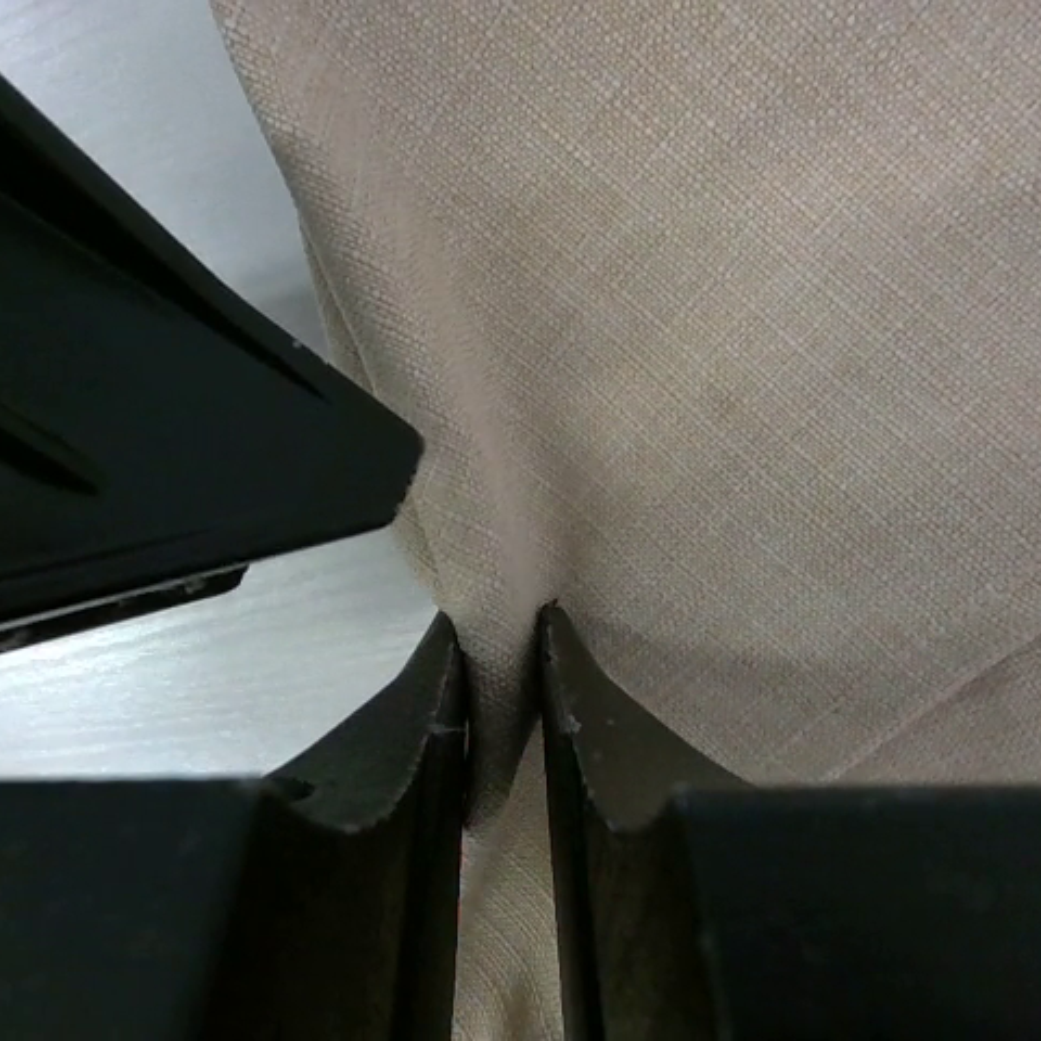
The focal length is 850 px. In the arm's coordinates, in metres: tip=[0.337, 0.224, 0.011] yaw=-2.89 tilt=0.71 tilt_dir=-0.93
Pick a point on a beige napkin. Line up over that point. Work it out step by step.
Beige napkin: pixel (786, 324)
Where the gripper would land: (503, 640)
Offset right in the image ≈ 0.045 m
Offset up in the image ≈ 0.055 m
Image right, in the arm's axes = (cos(yaw), sin(yaw)) = (cos(-2.89), sin(-2.89)) = (-0.969, -0.249)
Image up, in the arm's axes = (-sin(yaw), cos(yaw)) = (0.249, -0.969)
Move = offset right × image right + offset up × image up = 0.045 × (-0.969, -0.249) + 0.055 × (0.249, -0.969) = (-0.030, -0.065) m
New position = tip + move = (0.337, 0.224) + (-0.030, -0.065) = (0.307, 0.159) m
Distance to move = √((-0.030)² + (-0.065)²) = 0.072 m
Lined up to begin with (within 0.02 m)? 0.072 ≥ 0.02, so no
